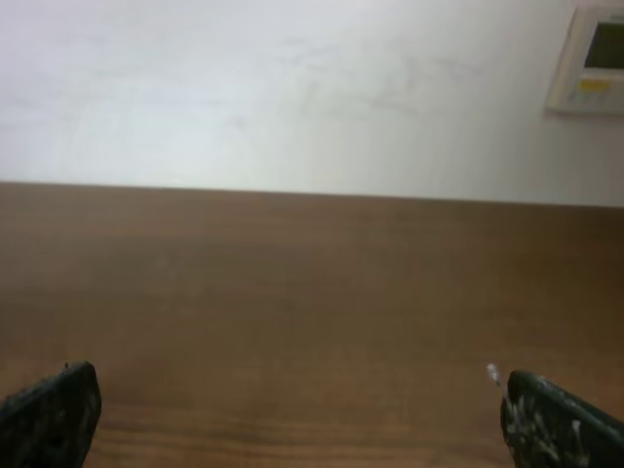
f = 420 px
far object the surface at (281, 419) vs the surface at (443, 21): surface at (443, 21)
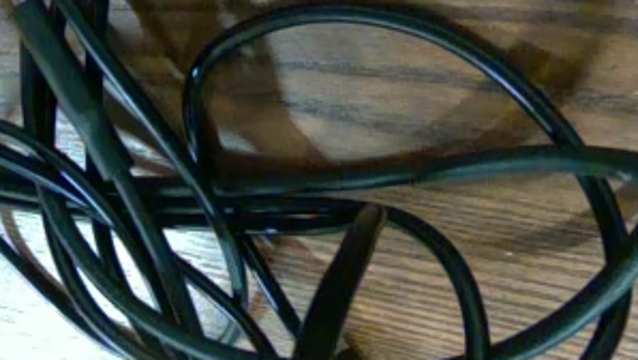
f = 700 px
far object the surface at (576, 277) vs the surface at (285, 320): surface at (285, 320)
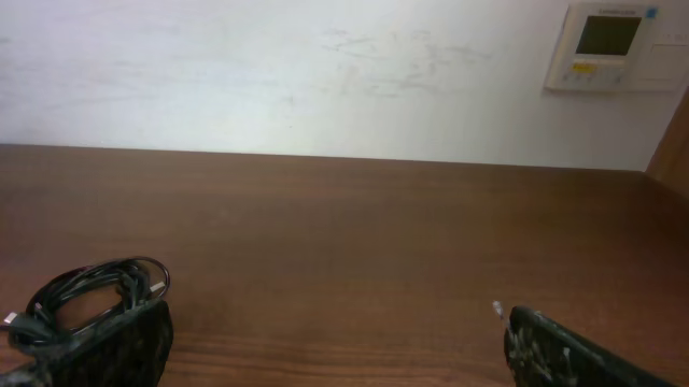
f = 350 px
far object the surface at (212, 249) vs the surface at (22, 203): surface at (22, 203)
